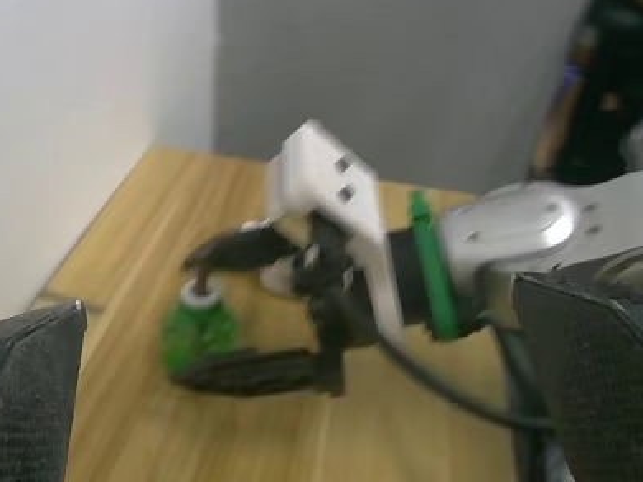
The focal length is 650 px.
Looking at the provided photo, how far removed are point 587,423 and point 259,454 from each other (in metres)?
0.295

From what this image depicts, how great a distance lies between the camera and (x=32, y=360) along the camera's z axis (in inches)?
3.06

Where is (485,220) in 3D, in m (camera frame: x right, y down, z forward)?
(0.077, -0.010, 0.320)

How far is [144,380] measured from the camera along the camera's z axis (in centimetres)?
38.7

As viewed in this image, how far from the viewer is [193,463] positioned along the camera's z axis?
35.0 centimetres

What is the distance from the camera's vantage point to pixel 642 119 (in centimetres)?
100.4

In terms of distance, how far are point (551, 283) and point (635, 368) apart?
2.5 cm

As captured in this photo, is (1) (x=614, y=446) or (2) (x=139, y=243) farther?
(2) (x=139, y=243)

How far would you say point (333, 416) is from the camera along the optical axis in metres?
0.379

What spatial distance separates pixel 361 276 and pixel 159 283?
19.4 cm

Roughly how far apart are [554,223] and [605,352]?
0.236 meters

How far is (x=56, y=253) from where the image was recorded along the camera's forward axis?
49.5 cm

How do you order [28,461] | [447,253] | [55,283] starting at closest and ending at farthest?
[28,461] < [447,253] < [55,283]

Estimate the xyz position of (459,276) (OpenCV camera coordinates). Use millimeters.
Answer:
(64, 17, 314)

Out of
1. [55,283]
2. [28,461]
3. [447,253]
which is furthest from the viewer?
[55,283]

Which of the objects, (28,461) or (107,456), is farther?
(107,456)

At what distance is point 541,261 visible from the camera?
0.304 m

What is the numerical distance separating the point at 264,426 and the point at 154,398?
0.069 meters

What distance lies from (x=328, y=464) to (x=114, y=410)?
12.9 centimetres

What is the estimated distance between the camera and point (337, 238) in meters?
0.299

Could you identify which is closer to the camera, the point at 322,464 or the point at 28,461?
the point at 28,461

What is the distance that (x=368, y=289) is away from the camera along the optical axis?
31.8cm

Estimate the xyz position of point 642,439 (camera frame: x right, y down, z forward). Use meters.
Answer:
(0.036, 0.022, 0.076)
